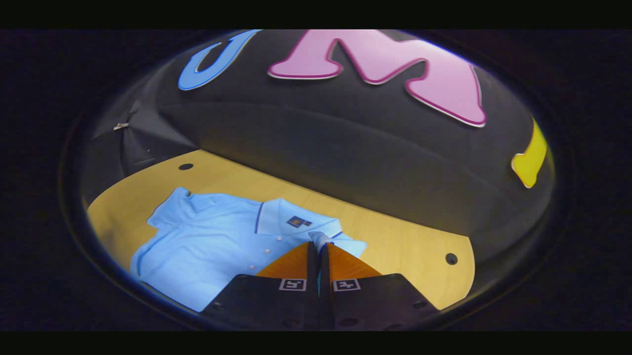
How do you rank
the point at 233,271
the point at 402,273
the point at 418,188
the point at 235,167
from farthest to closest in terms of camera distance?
the point at 235,167 > the point at 418,188 > the point at 402,273 > the point at 233,271

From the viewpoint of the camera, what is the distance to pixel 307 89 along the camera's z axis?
0.252 metres

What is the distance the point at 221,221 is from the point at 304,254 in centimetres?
22.6

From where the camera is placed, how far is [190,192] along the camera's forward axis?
0.310 meters

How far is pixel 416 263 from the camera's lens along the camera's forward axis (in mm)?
268

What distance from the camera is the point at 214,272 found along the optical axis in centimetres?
15.6

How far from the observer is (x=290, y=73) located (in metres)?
0.234

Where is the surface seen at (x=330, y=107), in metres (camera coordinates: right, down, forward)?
(0.025, -0.157, 0.264)

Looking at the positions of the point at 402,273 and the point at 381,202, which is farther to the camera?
the point at 381,202

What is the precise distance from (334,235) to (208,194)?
0.299 m

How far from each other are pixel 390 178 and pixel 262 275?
12.64 inches

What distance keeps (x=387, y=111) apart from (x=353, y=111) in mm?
63

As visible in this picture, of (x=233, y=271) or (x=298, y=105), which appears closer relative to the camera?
(x=233, y=271)

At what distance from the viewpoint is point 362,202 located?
39.9cm

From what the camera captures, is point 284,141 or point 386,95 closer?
point 386,95

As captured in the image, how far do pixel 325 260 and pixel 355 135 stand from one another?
257 mm

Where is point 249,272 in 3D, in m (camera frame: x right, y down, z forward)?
(-0.103, 0.157, 0.185)

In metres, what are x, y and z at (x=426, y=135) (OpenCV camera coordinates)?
(0.201, -0.096, 0.226)

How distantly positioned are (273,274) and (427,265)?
388 mm

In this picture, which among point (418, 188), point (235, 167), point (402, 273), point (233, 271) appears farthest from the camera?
point (235, 167)

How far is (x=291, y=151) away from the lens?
37.1 cm

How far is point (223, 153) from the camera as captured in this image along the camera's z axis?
473mm

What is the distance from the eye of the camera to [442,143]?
22.1 centimetres
